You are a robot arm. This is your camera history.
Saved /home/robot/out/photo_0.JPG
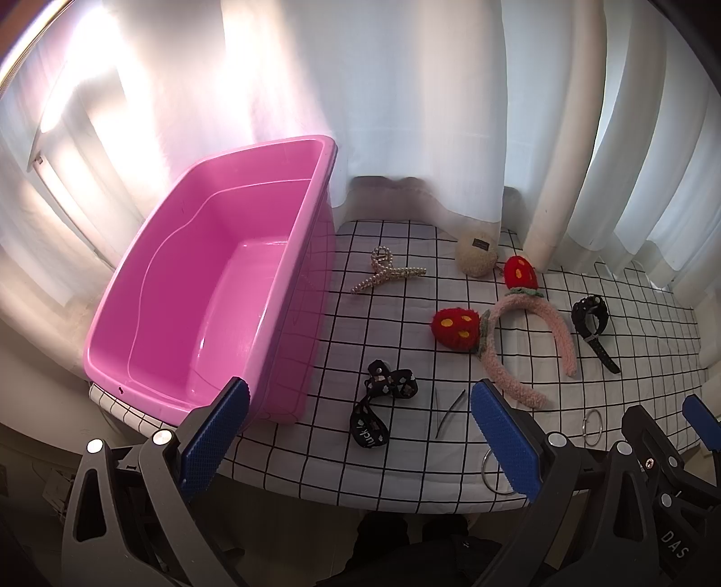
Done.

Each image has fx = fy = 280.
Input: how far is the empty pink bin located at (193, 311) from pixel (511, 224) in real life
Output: 559 millimetres
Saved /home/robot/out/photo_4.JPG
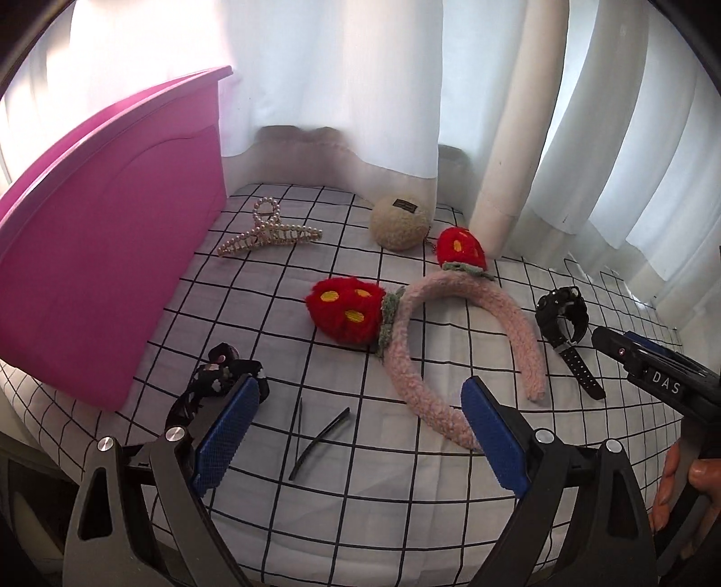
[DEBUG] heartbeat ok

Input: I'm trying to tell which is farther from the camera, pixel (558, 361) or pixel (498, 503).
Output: Pixel (558, 361)
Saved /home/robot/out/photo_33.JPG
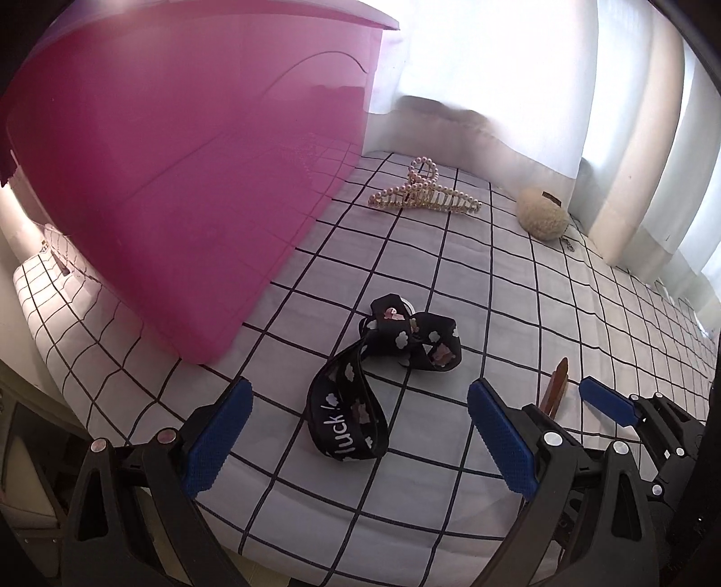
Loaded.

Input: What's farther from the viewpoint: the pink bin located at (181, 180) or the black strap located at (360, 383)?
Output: The black strap
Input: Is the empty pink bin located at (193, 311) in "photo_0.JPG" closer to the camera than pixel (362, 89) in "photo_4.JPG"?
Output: No
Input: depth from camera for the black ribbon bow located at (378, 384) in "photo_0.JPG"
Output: 310 millimetres
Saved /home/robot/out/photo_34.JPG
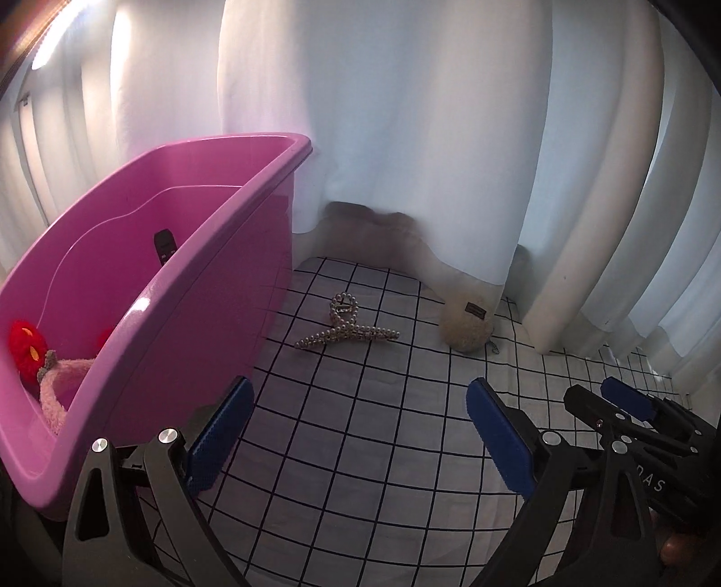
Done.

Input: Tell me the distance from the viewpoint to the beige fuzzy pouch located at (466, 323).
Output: 289 millimetres
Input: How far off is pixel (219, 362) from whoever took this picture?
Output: 186 millimetres
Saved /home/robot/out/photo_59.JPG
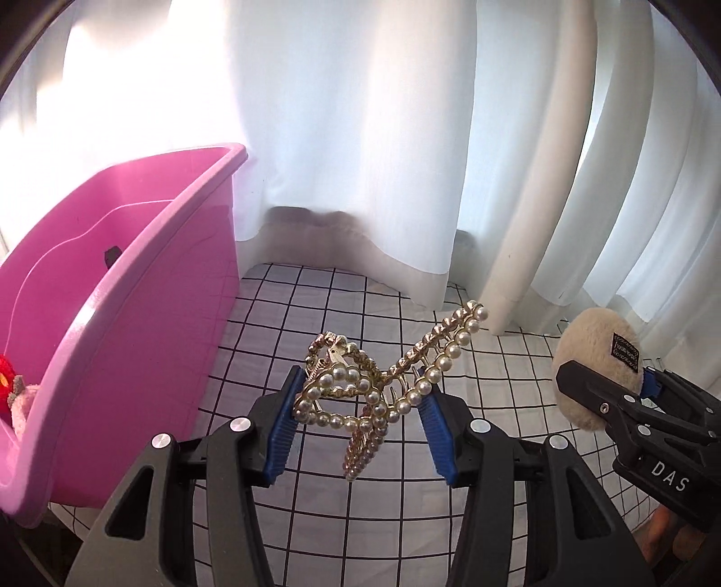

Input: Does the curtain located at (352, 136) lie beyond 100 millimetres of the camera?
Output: Yes
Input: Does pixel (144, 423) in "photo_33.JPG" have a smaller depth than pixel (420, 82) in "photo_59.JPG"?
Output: Yes
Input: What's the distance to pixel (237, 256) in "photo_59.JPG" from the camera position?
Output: 326 millimetres
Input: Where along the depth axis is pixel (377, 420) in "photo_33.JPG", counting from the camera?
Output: 130 millimetres
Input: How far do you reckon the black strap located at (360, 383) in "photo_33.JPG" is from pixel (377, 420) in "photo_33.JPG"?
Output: 20 millimetres
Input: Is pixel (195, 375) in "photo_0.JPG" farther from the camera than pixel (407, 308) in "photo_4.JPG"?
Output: Yes
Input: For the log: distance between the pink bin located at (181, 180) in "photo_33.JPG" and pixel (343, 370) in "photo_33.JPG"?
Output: 116 millimetres
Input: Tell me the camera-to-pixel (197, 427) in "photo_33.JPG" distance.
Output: 69 millimetres
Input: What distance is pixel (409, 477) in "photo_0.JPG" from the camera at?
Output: 271 millimetres
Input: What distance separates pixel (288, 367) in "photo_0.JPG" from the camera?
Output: 251 millimetres
